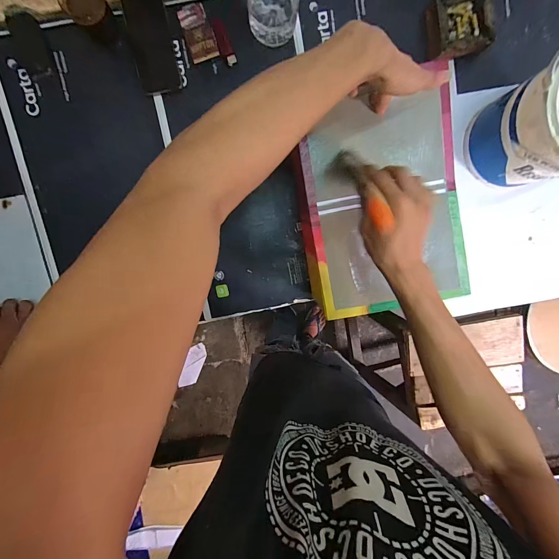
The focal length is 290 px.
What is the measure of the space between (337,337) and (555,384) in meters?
1.276

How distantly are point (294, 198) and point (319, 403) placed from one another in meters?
0.390

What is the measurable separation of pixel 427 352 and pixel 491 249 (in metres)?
0.496

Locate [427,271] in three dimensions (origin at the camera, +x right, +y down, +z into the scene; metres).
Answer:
(0.184, -0.010, 0.359)

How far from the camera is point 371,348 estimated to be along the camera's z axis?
1.525m

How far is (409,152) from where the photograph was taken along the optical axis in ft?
1.513

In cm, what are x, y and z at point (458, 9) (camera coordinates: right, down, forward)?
(33.4, -50.4, 53.7)

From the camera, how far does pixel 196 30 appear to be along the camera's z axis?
54.5 centimetres

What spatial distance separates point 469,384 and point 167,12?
0.790 meters

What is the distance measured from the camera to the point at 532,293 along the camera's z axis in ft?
2.131

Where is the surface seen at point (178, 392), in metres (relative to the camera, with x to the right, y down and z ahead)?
(-0.536, 0.601, 1.533)

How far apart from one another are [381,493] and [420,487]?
5.4 cm

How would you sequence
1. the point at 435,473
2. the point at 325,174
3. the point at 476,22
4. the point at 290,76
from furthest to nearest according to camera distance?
the point at 476,22 → the point at 325,174 → the point at 435,473 → the point at 290,76

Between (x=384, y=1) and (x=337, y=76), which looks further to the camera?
(x=384, y=1)

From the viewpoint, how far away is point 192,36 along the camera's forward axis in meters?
0.547

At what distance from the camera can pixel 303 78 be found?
233 millimetres

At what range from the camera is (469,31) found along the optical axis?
540 millimetres

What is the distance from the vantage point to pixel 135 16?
0.543 m

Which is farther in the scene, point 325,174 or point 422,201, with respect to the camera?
point 325,174

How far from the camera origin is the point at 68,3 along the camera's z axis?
0.477m

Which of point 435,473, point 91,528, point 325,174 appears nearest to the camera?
point 91,528

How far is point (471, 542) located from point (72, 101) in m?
0.869

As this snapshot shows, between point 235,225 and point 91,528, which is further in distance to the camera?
point 235,225
